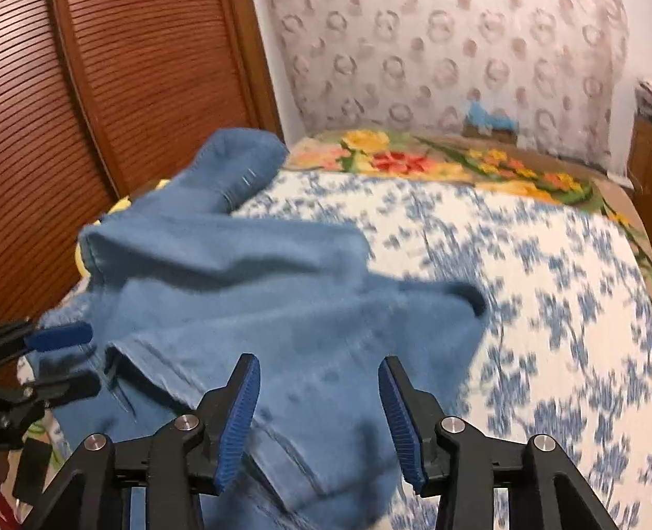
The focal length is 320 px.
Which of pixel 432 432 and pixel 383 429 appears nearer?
pixel 432 432

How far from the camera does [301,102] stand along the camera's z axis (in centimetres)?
212.3

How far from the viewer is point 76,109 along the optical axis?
0.617 meters

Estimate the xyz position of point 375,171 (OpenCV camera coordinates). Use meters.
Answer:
(0.179, -0.339, 1.111)

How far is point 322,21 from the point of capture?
164.2 cm

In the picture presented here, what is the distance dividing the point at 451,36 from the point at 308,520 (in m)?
2.112

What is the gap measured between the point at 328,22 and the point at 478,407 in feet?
7.283

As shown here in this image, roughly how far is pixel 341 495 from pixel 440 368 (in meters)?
0.094

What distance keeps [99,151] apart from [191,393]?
2.864ft

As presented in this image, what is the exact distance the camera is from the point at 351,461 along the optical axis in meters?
0.130

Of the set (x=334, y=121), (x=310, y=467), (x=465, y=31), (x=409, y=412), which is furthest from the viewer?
(x=334, y=121)

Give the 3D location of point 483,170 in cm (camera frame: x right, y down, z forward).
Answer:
(56.8, -34.9, 102.6)

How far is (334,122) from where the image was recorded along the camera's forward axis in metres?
2.135

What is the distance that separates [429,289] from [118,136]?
950mm

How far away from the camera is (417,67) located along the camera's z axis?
1.649 metres

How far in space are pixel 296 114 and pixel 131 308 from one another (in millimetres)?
2278

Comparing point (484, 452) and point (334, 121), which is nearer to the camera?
point (484, 452)

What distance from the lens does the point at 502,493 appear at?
0.422 feet

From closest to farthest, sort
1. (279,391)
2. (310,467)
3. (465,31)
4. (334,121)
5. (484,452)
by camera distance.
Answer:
(484,452), (310,467), (279,391), (465,31), (334,121)

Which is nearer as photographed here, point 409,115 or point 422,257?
point 422,257

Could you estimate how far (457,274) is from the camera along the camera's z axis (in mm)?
270

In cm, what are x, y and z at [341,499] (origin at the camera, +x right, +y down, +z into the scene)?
(0.8, 10.8, 12.0)

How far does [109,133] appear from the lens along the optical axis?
28.03 inches
